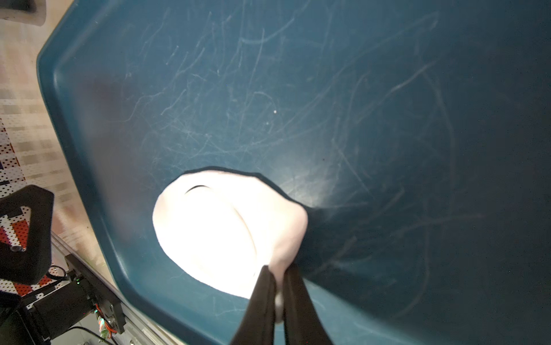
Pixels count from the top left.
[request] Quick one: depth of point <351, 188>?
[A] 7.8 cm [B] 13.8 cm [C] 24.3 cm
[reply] [A]
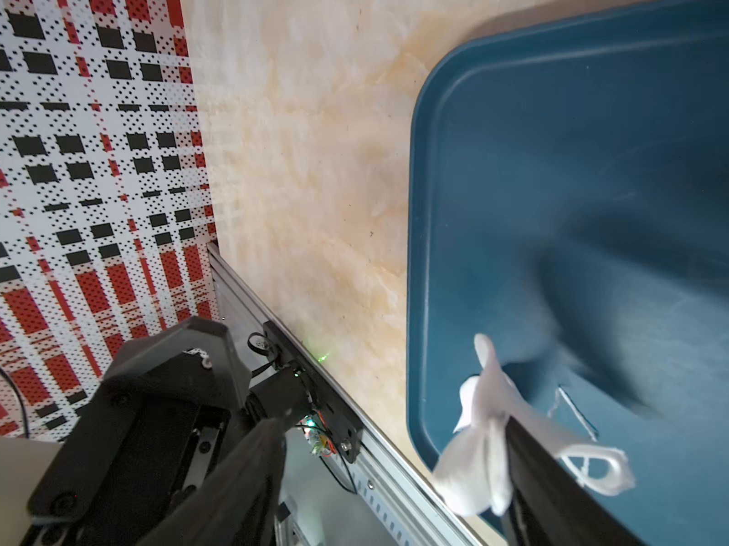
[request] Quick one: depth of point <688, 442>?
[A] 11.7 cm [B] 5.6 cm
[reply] [A]
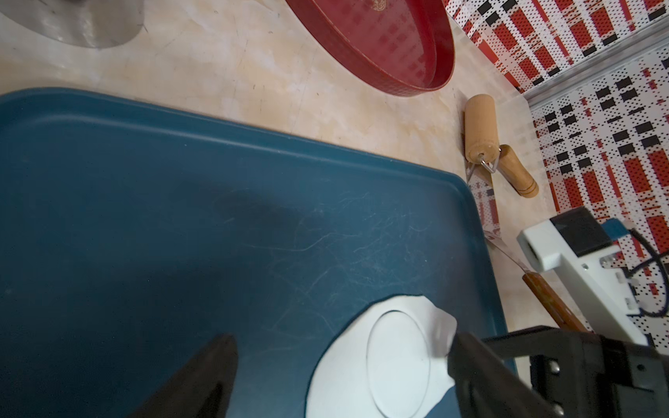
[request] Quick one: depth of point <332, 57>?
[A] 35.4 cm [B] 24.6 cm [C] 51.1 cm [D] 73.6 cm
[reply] [B]
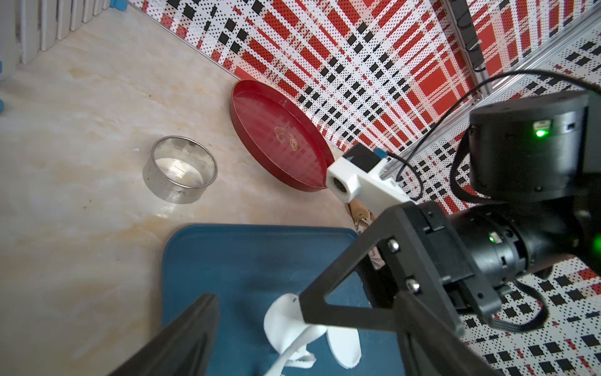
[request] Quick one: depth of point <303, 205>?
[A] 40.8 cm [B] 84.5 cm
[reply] [A]
